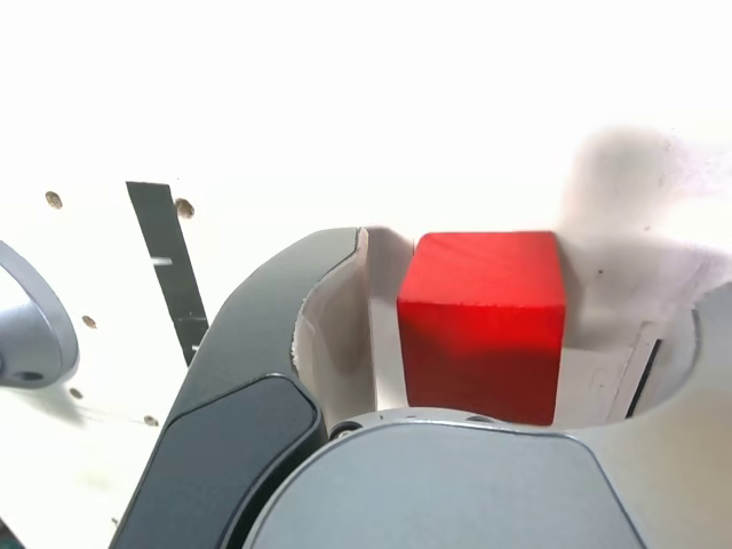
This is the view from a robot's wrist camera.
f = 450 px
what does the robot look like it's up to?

It looks like it's picking up or placing a red block with its gripper.

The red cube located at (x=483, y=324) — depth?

109 mm.

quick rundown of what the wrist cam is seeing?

A plain red block sits by the gripper, whose grey and black parts fill the lower part of the view. The surface behind is bright white, with small holes and a dark strip on the left. A rounded silvery-grey part pokes in at the left edge.

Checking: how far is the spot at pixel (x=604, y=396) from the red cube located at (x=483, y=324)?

84 mm.

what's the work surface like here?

It's a bright white surface with a few small round holes in it.

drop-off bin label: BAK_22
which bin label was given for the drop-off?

BAK_22

